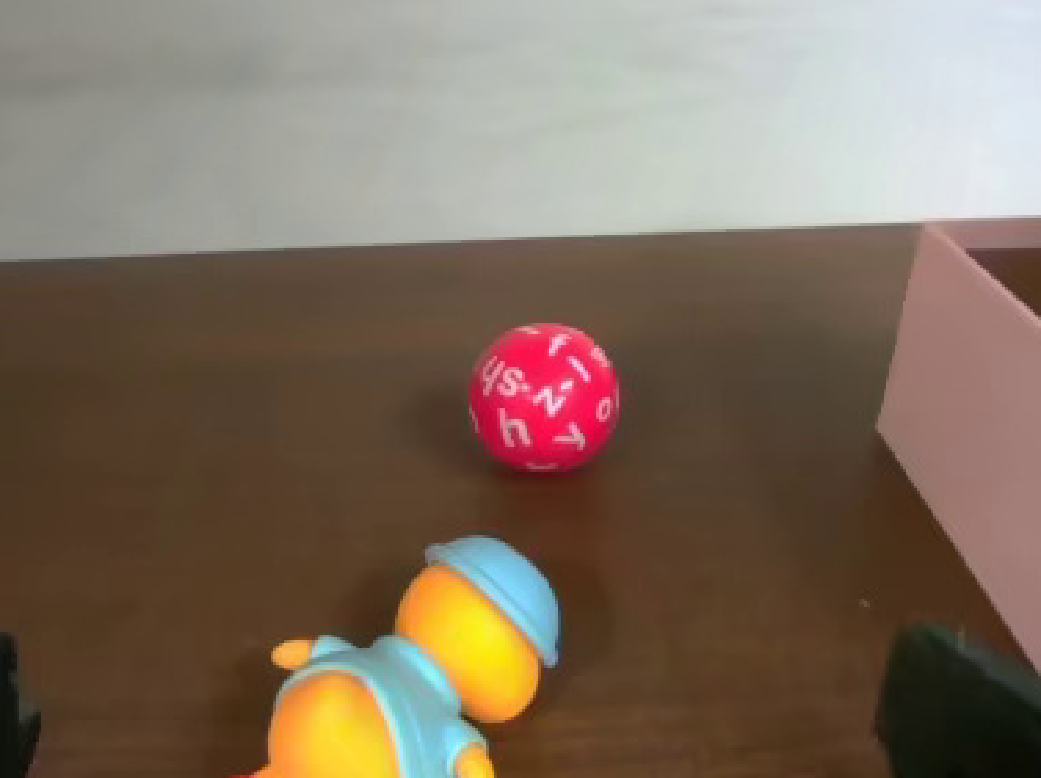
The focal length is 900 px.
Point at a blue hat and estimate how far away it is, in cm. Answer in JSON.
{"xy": [495, 566], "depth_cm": 28.6}
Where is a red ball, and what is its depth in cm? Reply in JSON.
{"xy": [545, 387], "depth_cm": 36.9}
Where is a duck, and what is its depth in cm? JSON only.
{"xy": [371, 737], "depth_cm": 23.8}
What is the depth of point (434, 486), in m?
0.399
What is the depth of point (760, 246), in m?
0.604
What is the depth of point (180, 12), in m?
0.571
